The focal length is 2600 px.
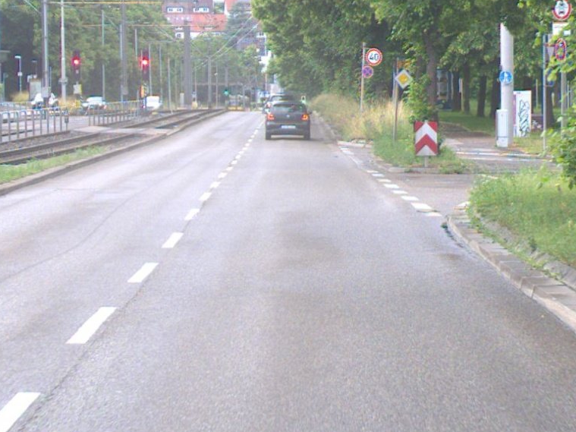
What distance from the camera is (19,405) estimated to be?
528 inches

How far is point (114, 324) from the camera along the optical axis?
59.3 ft

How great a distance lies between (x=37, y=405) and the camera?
1348cm

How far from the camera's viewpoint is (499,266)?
25.6 m

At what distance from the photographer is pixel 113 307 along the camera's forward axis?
19563 millimetres

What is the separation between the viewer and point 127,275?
2337cm

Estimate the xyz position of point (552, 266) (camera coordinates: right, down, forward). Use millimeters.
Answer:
(2458, 464, 24118)

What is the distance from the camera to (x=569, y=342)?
1727 cm

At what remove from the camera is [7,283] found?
869 inches

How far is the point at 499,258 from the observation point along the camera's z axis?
89.2ft
